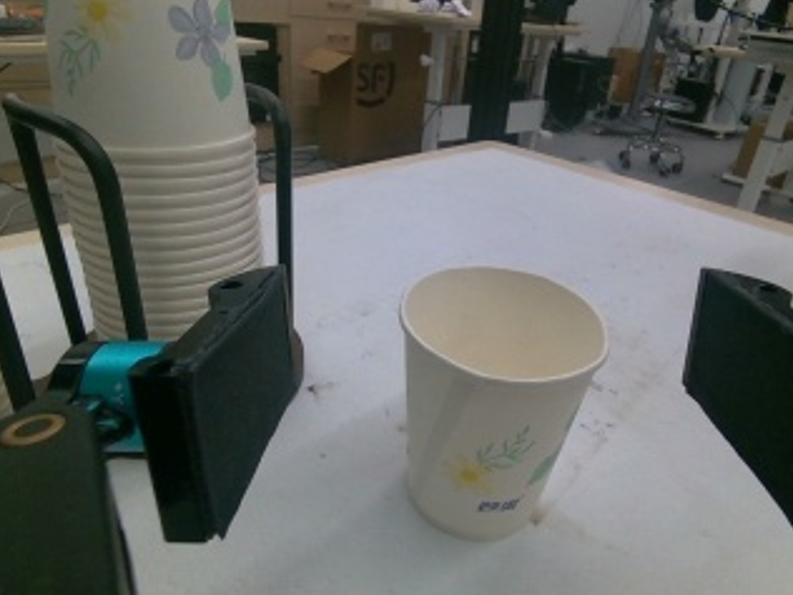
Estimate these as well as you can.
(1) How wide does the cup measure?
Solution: roughly 5.6 centimeters
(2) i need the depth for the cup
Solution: It's roughly 15.6 centimeters from the lens.
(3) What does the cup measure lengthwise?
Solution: I'd say 9.7 centimeters.
